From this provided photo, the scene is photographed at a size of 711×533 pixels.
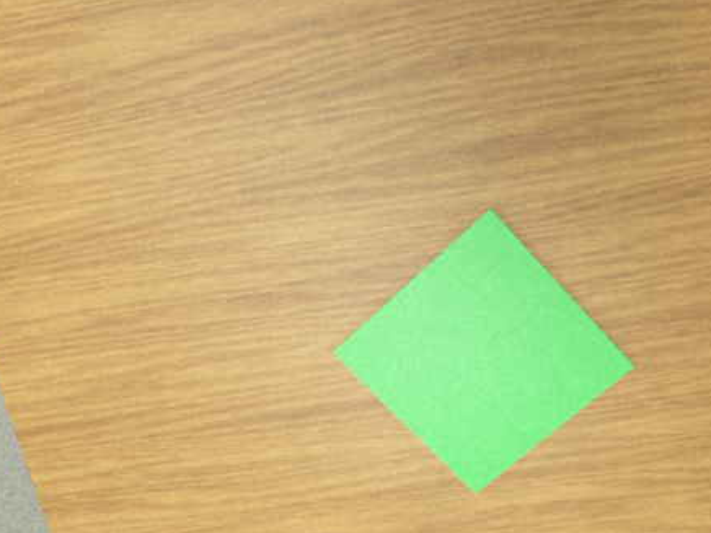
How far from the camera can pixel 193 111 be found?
0.859ft

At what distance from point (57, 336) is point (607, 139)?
226 mm

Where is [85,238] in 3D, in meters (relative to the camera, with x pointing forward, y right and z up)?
(0.279, -0.102, 0.010)

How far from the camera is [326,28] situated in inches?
9.75

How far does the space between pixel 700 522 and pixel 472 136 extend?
18.1 cm

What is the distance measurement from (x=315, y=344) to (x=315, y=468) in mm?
54

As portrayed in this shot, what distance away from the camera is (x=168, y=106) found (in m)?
0.263

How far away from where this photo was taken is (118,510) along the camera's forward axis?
30.4 centimetres

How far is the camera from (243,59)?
255mm

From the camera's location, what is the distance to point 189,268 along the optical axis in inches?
10.82

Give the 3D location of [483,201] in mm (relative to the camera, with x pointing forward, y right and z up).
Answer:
(251, 47, 24)

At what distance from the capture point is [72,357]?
291 millimetres

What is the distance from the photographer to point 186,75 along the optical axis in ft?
0.851
